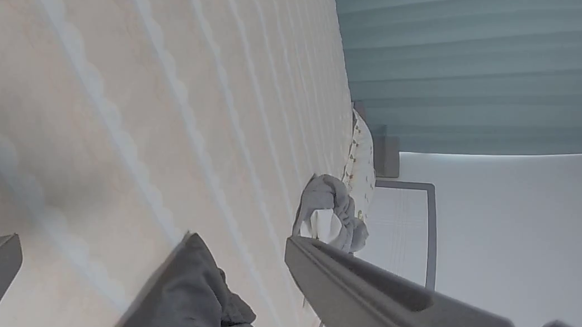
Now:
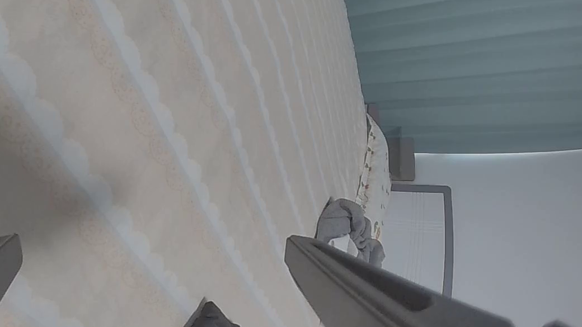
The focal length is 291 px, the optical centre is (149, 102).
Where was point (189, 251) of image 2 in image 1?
[174, 172]
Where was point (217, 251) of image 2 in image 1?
[202, 183]
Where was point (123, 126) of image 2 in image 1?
[117, 27]
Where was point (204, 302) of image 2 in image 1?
[189, 234]
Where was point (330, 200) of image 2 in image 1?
[314, 175]
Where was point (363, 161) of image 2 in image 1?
[347, 152]
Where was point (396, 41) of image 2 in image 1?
[385, 39]
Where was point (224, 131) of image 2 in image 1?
[210, 65]
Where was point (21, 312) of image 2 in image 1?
[3, 184]
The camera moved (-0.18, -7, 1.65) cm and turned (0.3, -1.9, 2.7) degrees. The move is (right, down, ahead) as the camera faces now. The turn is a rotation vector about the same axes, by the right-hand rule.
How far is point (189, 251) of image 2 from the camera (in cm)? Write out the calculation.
Match in image 1: (174, 172)
Lens distortion: too large to triangulate
Depth by eye ≈ 24.3 cm
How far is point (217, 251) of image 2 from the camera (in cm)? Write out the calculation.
Match in image 1: (202, 183)
Lens distortion: too large to triangulate
Depth by eye ≈ 27.4 cm
